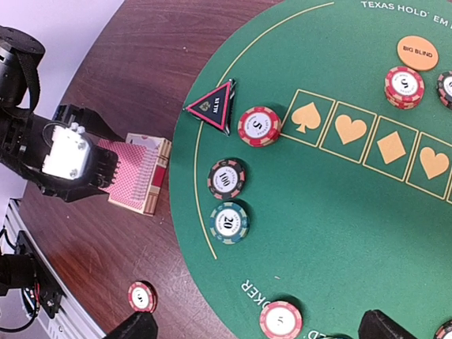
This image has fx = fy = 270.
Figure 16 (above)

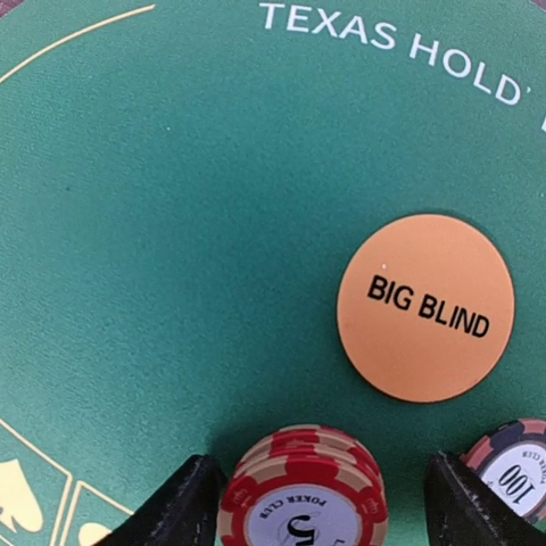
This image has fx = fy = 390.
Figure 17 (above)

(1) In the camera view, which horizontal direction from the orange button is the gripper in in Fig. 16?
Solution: left
